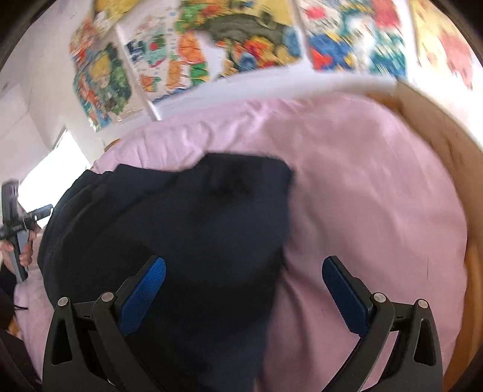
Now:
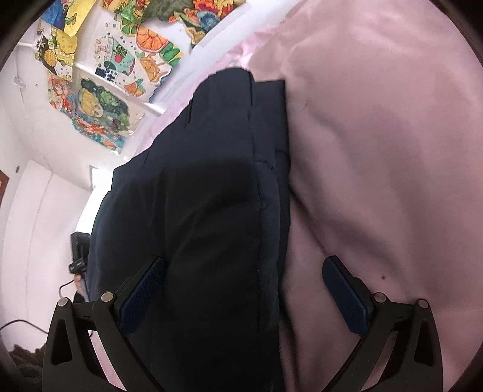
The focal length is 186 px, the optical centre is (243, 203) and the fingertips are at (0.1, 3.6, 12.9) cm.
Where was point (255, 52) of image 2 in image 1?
[271, 117]
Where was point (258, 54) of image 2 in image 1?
[274, 122]
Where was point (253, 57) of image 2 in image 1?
[267, 122]
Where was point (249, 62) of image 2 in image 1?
[262, 124]
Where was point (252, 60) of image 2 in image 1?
[266, 124]
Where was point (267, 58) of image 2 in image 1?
[283, 136]
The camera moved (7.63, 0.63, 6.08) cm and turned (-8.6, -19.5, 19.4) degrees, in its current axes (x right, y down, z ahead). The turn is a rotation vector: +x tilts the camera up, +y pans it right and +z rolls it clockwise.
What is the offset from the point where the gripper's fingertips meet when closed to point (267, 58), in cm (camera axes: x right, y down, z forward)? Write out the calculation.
In image 1: (283, 136)
Lens distortion: too large to triangulate
Estimated depth ≈ 15.1 cm
Right of the camera ≈ 2.5 cm
Down from the camera ≈ -15.3 cm
From the fingertips = (right, down, depth) − fingertips = (2.5, -15.3, 15.1) − (0.1, 3.6, 12.9) = (2.4, -18.9, 2.2) cm
Between the fingers? no
